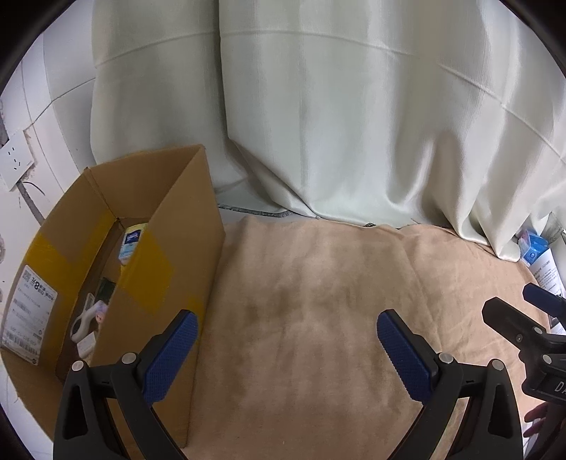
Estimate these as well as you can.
### Depth reading at the pale curtain at 336,124 (centimeters)? Just the number.
24.2

### What is the depth value of the open cardboard box at 170,248 (centimeters)? Just the number.
16.3

### Estimate the distance from the camera to the blue-and-yellow packet at 132,241. Measure in centimeters. Just the number.
28.1

### depth of the spot at pixel 152,132
Measure in centimeters. Just the number.
20.8

### Are the camera and the beige towel at 318,301 more than 10 centimeters apart?
yep

### Can you tell if the spot at pixel 289,422 is closer to the camera than the spot at pixel 323,239?
yep

### What is the Euclidean distance between the open cardboard box at 170,248 and the blue-and-yellow packet at 132,241 (centimeters)? Just the number.
18.9

### Tell me how far into the scene the spot at pixel 235,157 sits, measured from the camera. Measure in centimeters. Just the number.
30.0

